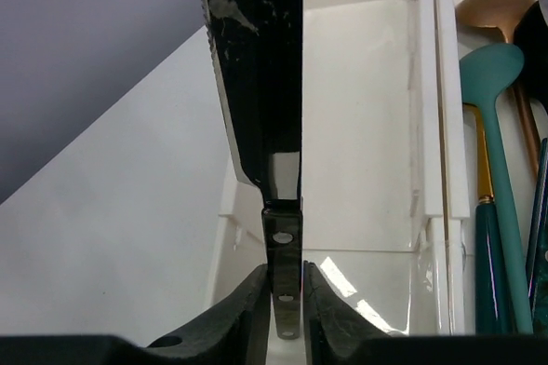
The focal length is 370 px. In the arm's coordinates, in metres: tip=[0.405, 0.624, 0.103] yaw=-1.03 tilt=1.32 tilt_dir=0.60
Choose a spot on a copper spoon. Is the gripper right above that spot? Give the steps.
Copper spoon: at (501, 14)
Spot straight below the gripper: (286, 271)
Gap right in the picture ≈ 0.124 m
Gap up in the picture ≈ 0.160 m
Picture right, in the arm's axes = (cos(yaw), sin(yaw)) = (cos(-1.03), sin(-1.03)) = (0.515, -0.857)
Picture up, in the arm's axes = (-sin(yaw), cos(yaw)) = (0.857, 0.515)
Move = gap right × picture right + gap up × picture up = 0.124 × (0.515, -0.857) + 0.160 × (0.857, 0.515) = (0.201, -0.024) m
New position = tip + move = (0.405, 0.624) + (0.201, -0.024) = (0.606, 0.600) m
Length of the move = √(0.201² + (-0.024)²) = 0.202 m
Lined up (within 0.02 m)? 0.202 ≥ 0.02, so no
